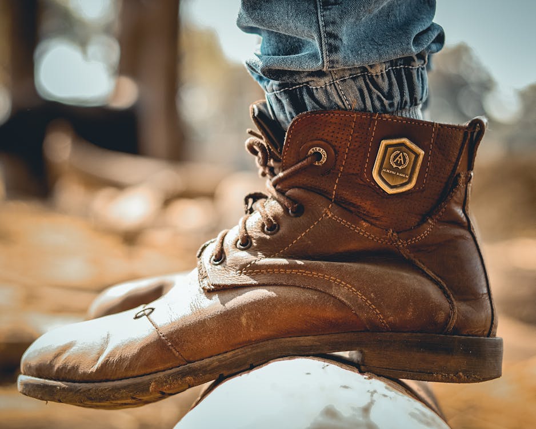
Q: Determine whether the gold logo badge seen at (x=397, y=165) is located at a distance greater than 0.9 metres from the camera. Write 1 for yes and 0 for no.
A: 0
